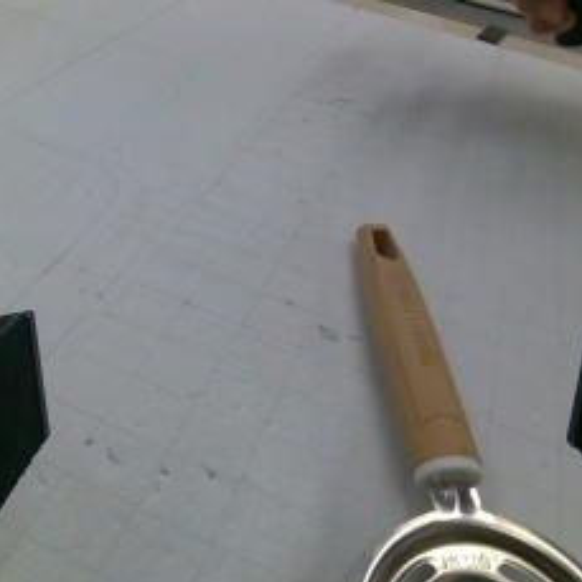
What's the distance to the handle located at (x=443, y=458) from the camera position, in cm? about 15.8 cm
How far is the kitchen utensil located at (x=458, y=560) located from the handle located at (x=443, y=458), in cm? about 2.7 cm
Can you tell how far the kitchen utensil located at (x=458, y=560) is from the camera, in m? about 0.148 m
